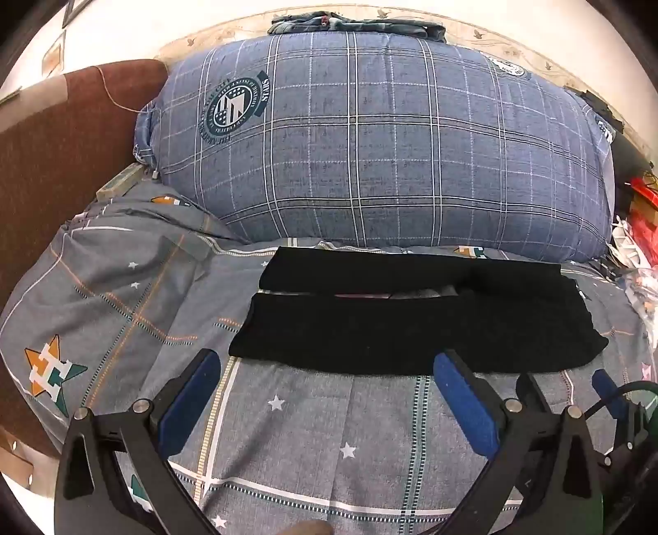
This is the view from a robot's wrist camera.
How far away does pixel (274, 336) sit from the point where this was shot?

about 0.305 metres

Depth check: which is nearer the camera, pixel (209, 294) or pixel (376, 412)?

pixel (376, 412)

What is the depth value of pixel (307, 281)?

about 0.381 metres

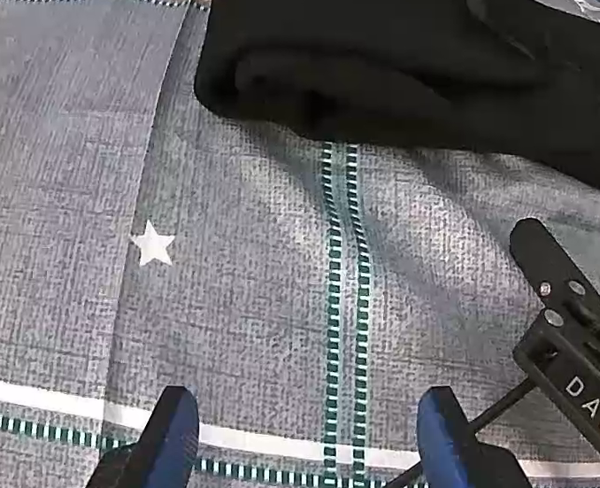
How far away does pixel (167, 288) sit from the point where this was shot?

about 0.183 metres

Depth check: which is nearer the camera, pixel (388, 320) or pixel (65, 44)?

pixel (388, 320)

What is the depth value of pixel (235, 155)?

about 0.214 metres

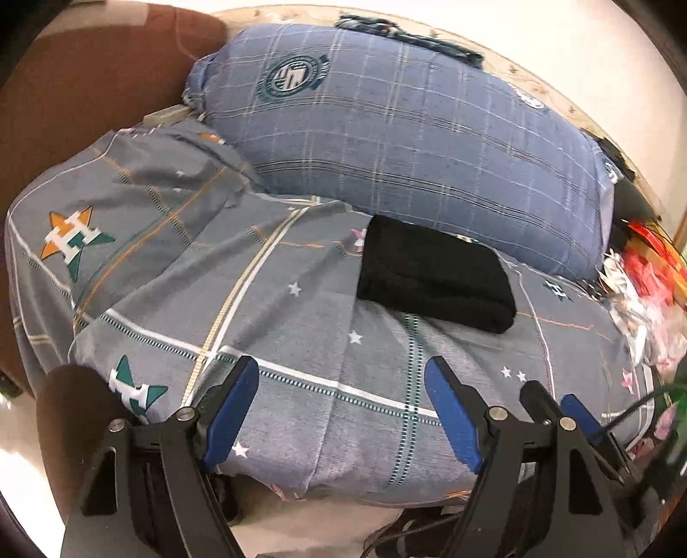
How far away does pixel (249, 368) sit from the point where this was shot?

about 0.105 metres

Depth check: which is nearer the camera, pixel (498, 115) or pixel (388, 251)?

pixel (388, 251)

What is the depth value of pixel (315, 257)?

about 0.379 metres

